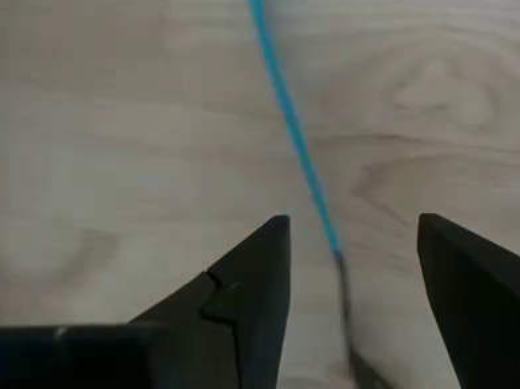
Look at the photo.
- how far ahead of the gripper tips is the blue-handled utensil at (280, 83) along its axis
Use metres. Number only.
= 0.036
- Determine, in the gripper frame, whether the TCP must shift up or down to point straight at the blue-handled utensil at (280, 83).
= up
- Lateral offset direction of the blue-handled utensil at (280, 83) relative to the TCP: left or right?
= left
